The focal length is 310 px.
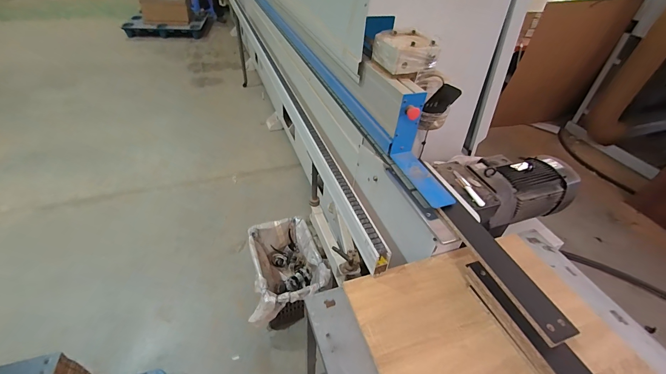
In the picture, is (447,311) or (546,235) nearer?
(447,311)

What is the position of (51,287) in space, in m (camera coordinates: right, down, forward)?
(-1.406, 0.505, 1.527)

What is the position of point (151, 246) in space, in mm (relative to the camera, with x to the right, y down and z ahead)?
(-1049, 345, 1764)

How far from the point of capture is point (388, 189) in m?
1.062

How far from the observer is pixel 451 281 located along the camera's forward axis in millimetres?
830

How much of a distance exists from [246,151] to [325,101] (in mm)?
1215

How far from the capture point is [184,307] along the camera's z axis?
5.016 ft

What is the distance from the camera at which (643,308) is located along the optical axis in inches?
71.45

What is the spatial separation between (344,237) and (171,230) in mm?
1179

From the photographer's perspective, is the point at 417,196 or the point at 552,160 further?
the point at 552,160

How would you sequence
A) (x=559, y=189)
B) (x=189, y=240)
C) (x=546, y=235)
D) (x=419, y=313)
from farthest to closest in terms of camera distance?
1. (x=189, y=240)
2. (x=546, y=235)
3. (x=559, y=189)
4. (x=419, y=313)

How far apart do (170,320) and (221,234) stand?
1.690ft

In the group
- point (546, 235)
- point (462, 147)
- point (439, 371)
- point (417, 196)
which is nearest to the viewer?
point (439, 371)

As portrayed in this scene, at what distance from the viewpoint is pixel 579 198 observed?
2.066m

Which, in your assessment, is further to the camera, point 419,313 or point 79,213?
point 79,213

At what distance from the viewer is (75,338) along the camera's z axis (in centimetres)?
139.7

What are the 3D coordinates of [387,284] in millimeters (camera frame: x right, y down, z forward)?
(144, 257, 807)

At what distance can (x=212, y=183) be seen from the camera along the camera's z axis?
2138 millimetres

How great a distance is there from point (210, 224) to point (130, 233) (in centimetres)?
45.3

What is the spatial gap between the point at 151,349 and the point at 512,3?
205.0 cm

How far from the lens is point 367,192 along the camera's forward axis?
121.0 cm

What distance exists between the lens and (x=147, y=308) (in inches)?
59.90

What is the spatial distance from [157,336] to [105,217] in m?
0.882
